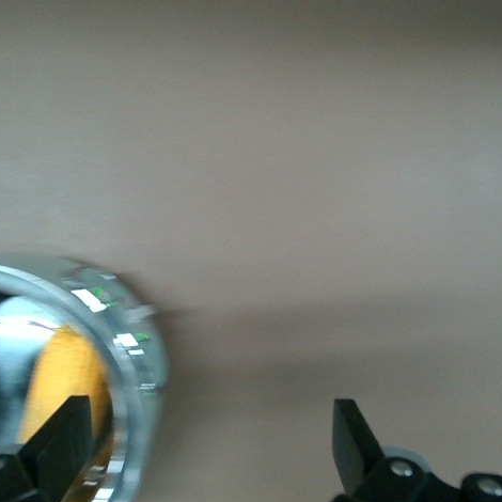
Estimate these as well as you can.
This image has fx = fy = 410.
1. From the tips of the fingers, how far is it to the perforated steel steamer pot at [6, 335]? I need it in mm.
287 millimetres.
